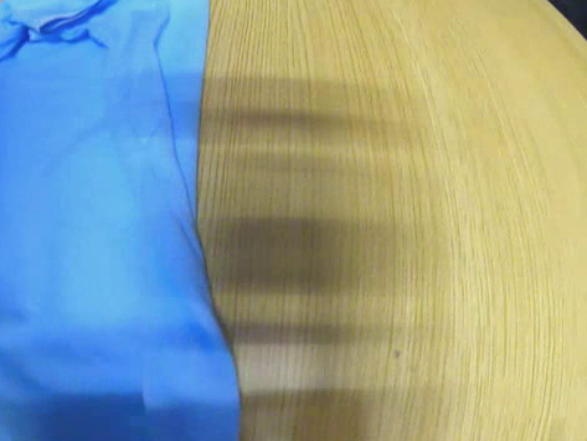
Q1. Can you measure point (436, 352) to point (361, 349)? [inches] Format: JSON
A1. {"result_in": 1.5}

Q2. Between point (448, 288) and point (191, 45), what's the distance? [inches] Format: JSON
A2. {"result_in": 8.5}

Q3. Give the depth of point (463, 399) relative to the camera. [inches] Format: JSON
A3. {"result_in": 6.3}

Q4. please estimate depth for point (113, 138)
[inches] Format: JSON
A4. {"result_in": 7.3}

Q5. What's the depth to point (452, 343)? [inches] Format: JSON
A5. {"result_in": 6.7}

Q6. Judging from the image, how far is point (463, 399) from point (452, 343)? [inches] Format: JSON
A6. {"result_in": 1.2}

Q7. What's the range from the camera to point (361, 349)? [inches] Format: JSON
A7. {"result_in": 6.5}

